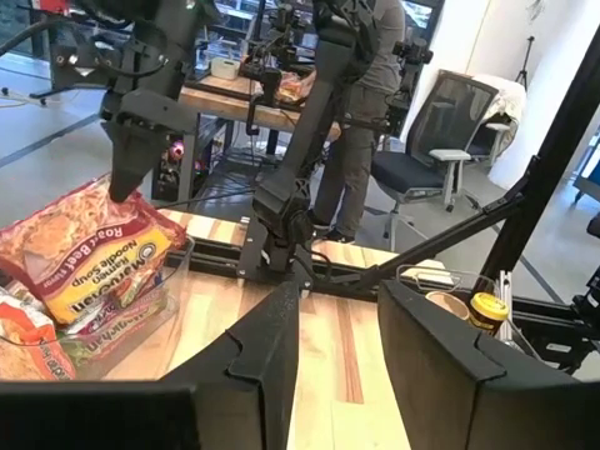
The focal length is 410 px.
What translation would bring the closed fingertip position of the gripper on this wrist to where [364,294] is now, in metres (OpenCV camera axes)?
(0.098, 0.098, 0.578)

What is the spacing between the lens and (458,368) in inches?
2.47

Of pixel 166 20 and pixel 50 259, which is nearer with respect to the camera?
pixel 166 20

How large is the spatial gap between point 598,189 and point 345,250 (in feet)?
14.080

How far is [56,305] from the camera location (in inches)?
15.37

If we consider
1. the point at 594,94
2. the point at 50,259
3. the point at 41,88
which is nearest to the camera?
the point at 50,259

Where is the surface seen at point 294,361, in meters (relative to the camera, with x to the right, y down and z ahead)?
(-0.001, 0.031, 0.091)

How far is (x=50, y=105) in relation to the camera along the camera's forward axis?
12.958 feet

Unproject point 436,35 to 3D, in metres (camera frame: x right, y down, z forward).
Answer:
(1.315, -1.816, 3.853)

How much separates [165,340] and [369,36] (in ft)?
1.580

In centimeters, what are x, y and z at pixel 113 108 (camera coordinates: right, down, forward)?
(-17.9, -11.2, 39.1)

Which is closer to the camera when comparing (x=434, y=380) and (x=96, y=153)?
(x=434, y=380)

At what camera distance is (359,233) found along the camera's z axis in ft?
8.905

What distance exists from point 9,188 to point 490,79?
135.56 inches

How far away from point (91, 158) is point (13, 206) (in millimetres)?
902

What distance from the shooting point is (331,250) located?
0.813 metres

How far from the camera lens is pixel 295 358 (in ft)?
0.305

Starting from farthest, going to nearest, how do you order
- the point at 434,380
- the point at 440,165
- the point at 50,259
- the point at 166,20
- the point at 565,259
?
the point at 565,259, the point at 440,165, the point at 50,259, the point at 166,20, the point at 434,380

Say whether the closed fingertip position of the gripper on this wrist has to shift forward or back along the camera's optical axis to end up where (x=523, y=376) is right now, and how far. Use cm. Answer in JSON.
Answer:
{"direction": "back", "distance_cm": 5.1}

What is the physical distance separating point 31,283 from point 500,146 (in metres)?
3.527

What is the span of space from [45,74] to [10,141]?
6.331ft

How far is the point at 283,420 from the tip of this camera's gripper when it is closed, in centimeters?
3.8

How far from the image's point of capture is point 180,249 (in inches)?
20.54

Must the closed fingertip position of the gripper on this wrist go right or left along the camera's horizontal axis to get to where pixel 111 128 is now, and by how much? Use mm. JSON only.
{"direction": "left", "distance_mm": 181}

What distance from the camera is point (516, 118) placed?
3.188 m

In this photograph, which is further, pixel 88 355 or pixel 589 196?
pixel 589 196

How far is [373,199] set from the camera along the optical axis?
313.8cm
